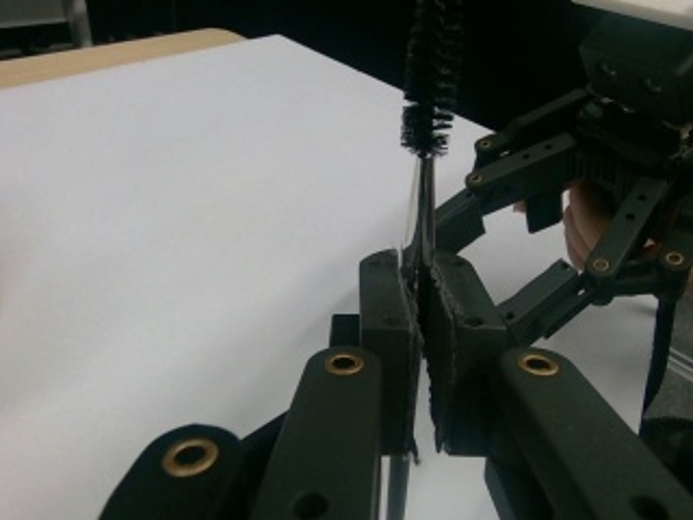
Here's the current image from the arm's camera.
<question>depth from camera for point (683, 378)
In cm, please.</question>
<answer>101.5 centimeters</answer>
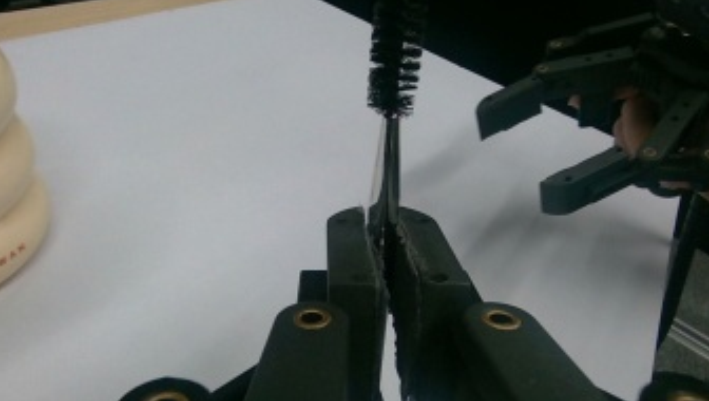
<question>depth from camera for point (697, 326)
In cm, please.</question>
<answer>110.4 centimeters</answer>
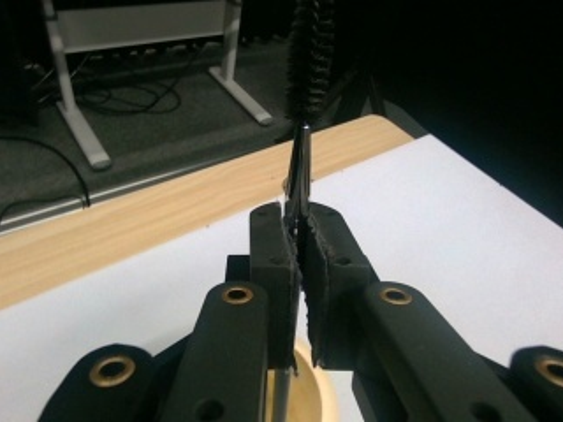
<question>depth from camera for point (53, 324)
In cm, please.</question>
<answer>30.0 centimeters</answer>
